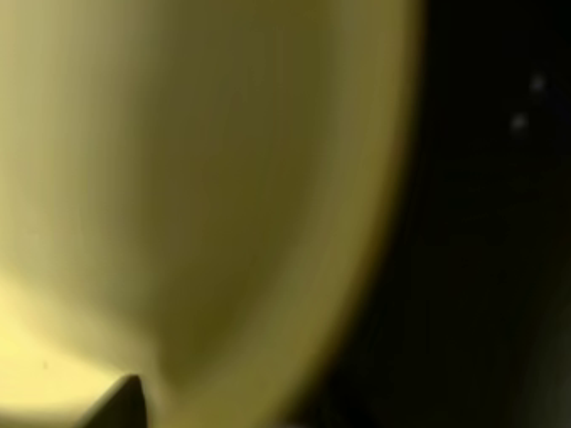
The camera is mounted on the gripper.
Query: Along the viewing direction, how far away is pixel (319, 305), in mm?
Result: 92 mm, roughly.
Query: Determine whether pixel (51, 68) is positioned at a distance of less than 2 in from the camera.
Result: No.
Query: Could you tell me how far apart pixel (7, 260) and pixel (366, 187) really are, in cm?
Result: 7.2 cm or so.
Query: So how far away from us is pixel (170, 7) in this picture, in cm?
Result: It's roughly 8.6 cm from the lens.
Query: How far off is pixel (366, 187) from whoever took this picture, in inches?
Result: 3.4 in, roughly.
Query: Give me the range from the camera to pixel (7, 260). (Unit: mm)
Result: It's about 105 mm away.
